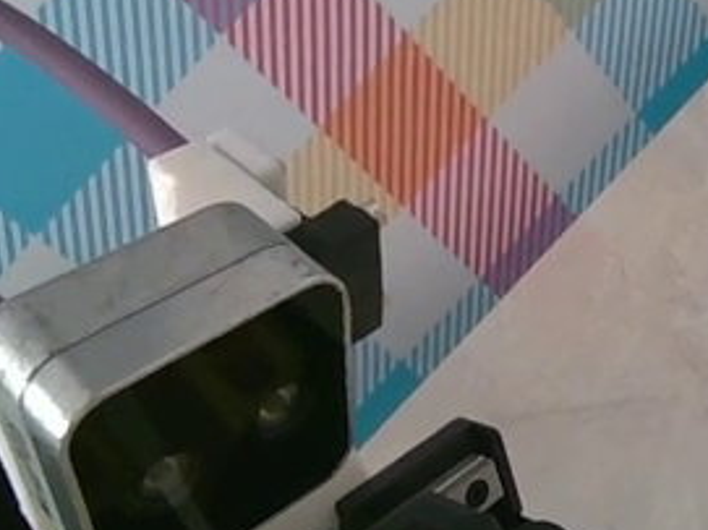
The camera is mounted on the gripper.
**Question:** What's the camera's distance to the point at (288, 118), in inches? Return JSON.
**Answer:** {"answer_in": 27.7}

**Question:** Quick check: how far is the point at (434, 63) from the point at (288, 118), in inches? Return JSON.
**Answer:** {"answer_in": 4.3}

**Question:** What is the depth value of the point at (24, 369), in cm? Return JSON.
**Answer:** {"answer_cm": 12.2}

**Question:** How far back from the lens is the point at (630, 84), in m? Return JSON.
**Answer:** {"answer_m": 0.765}

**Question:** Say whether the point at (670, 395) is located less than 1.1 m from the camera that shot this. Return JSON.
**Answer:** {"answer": true}

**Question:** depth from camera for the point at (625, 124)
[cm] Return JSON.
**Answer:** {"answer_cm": 77.5}

